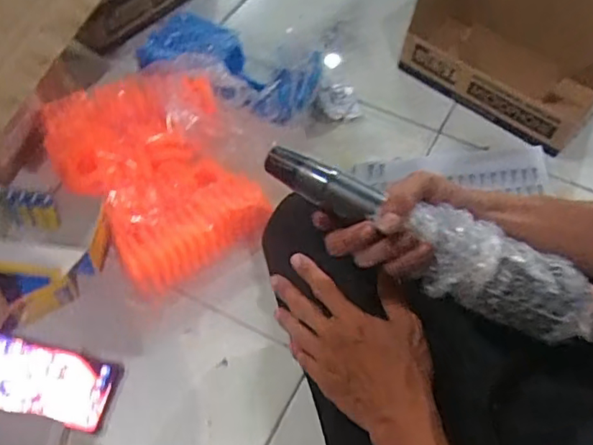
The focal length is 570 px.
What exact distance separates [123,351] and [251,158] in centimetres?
26.8

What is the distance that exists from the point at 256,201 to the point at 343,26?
1.440 feet

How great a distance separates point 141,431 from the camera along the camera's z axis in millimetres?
561

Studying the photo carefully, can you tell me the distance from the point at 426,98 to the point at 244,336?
0.454 metres

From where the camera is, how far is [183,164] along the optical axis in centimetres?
72.1

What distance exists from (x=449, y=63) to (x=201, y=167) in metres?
0.415

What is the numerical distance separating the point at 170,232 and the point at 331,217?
23.2 cm

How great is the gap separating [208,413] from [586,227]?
39.1 cm

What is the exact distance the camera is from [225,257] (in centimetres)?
67.2

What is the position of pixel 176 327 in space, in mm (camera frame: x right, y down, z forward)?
(-134, 117, 628)

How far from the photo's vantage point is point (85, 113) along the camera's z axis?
70.6 cm

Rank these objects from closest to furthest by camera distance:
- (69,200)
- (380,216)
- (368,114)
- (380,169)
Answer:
(380,216)
(69,200)
(380,169)
(368,114)

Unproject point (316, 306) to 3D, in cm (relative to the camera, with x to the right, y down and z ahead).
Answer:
(1.7, 7.3, 49.4)

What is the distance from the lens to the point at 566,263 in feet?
1.376

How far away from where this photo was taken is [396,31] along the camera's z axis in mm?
976

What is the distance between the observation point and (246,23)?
107.5 centimetres

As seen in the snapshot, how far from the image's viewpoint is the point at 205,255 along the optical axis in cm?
64.7

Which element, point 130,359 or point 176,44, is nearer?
point 130,359

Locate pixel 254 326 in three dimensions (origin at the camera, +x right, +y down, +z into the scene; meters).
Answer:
(-0.047, 0.117, 0.641)

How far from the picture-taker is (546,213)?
0.443 metres

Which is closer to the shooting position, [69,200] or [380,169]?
[69,200]

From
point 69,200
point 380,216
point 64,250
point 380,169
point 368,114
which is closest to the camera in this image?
point 380,216
